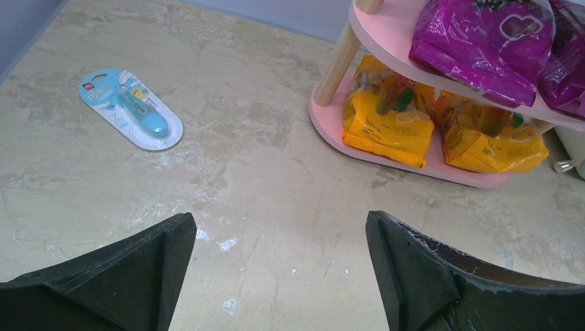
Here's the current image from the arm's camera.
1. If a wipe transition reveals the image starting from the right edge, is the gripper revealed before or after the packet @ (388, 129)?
After
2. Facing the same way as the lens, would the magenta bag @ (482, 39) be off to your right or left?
Right
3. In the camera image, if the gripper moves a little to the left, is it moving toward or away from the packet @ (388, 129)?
Away from
